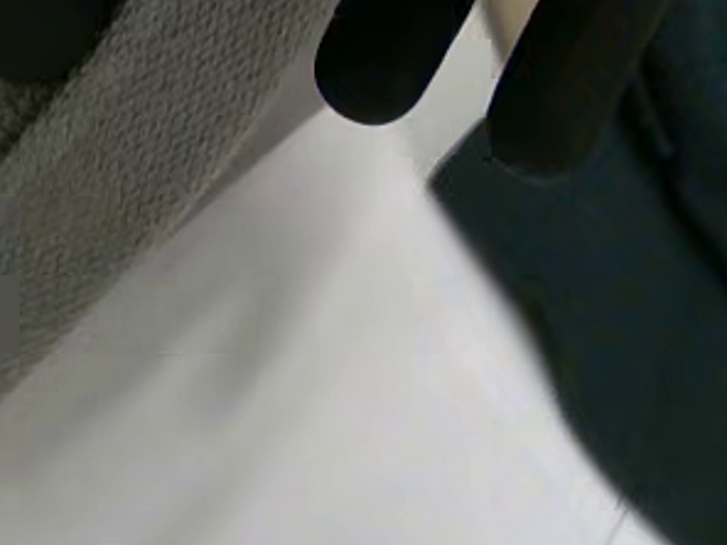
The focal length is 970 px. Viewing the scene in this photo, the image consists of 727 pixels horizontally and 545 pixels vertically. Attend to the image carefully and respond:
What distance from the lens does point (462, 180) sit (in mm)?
267

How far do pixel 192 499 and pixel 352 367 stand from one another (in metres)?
0.051

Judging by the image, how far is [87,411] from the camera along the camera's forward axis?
0.200 metres

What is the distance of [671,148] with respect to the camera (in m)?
0.258

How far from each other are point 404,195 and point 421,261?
0.74 inches

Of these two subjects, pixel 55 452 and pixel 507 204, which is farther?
pixel 507 204

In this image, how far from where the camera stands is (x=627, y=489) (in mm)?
283

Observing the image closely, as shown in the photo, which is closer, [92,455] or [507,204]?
[92,455]

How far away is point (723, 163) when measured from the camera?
0.825 feet

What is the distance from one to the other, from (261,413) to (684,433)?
0.116 m

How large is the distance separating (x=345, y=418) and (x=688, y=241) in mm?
104

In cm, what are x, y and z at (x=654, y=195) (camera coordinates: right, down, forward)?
(7.6, -2.1, 26.5)

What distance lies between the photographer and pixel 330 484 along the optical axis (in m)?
0.233

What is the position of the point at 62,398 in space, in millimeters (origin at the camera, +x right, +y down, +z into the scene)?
(-62, 26, 198)

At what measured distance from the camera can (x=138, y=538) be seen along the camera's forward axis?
8.01 inches

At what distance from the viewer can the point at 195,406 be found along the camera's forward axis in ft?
0.707

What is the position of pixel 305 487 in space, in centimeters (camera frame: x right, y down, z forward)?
(-1.4, 4.9, 22.9)

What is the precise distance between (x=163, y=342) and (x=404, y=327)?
68 millimetres

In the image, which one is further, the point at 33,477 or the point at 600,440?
the point at 600,440

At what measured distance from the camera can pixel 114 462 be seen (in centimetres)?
20.0

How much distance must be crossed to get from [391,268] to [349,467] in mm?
52
